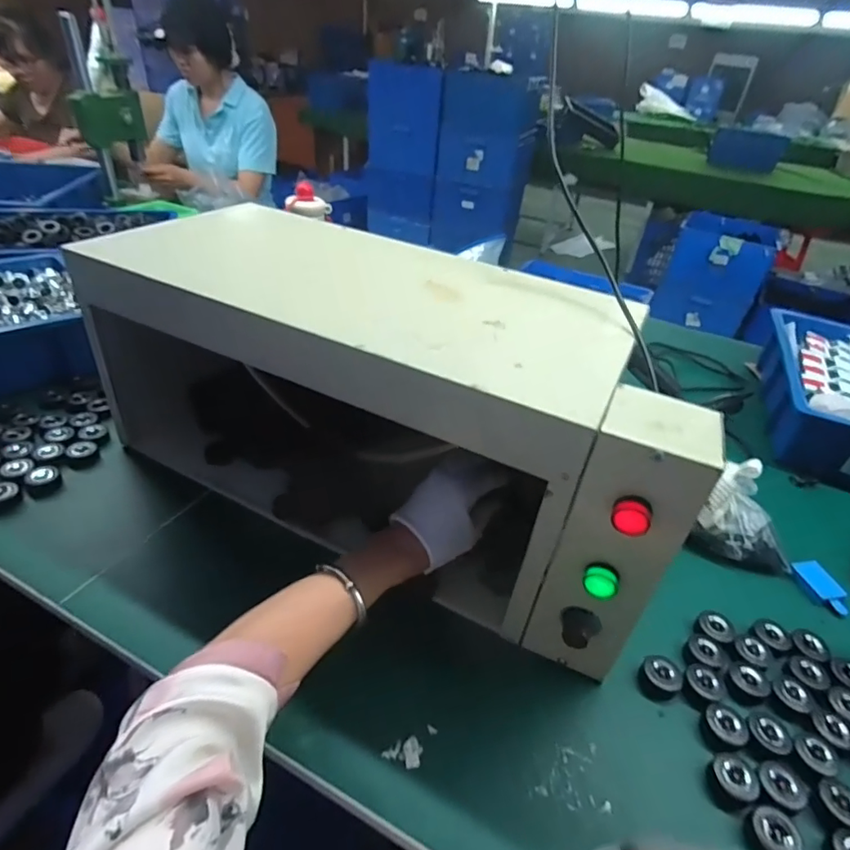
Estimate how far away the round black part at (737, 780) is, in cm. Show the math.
Edges: (734, 754), (734, 806)
Actual size ≈ 4.5 cm
Size in pixels = 806 - 754 = 52 px
Focal length ≈ 520 px
Depth = focal length × actual size / size in pixels = 520 × 4.5 / 52 = 45.0 cm
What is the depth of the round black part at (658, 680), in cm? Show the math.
Edges: (638, 677), (683, 677)
Actual size ≈ 4.5 cm
Size in pixels = 683 - 638 = 45 px
Depth = focal length × actual size / size in pixels = 520 × 4.5 / 45 = 52.0 cm
